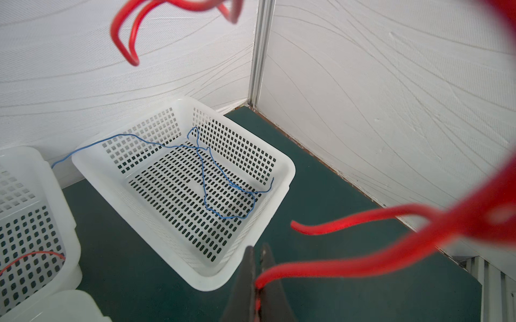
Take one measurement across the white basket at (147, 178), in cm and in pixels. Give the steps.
Real size ≈ 26.4 cm
Opposite edges: (136, 231), (238, 125)
Size in pixels = √((238 − 136)² + (231 − 125)²) = 147 px
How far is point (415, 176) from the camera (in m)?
0.426
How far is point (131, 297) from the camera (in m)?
0.287
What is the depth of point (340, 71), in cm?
44.5
